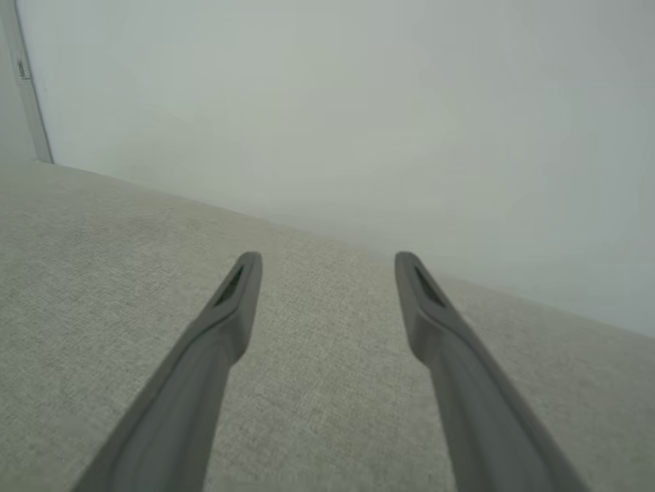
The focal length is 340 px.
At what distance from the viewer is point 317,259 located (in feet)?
1.00

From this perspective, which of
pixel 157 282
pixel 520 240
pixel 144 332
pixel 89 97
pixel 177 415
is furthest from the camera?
pixel 89 97

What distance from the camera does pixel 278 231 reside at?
35.4cm

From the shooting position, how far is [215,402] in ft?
0.25

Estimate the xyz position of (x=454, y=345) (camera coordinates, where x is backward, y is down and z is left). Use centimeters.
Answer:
(-7.3, 2.2, -2.8)

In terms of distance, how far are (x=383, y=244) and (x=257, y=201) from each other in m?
0.24

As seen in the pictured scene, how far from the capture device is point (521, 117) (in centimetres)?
40.4

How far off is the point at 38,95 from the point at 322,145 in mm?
746

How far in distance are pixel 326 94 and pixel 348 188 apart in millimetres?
142

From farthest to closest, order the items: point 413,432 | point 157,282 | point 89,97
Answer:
point 89,97 > point 157,282 > point 413,432

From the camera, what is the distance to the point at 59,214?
0.32m

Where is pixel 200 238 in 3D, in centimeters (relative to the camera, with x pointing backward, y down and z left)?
(-31.0, -0.8, 11.9)

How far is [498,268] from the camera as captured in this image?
484mm

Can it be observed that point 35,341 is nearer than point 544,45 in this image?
Yes

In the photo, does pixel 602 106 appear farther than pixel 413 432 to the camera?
Yes

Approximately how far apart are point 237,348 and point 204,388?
0.055 feet

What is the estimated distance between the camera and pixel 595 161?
39.0 centimetres

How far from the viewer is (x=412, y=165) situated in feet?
1.57

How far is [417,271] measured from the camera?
0.313 feet

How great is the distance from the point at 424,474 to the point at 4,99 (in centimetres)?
102.1

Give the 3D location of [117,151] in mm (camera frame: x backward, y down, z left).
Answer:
(-715, -209, 462)

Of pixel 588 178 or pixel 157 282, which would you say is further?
pixel 588 178

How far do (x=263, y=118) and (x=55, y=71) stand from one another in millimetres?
548
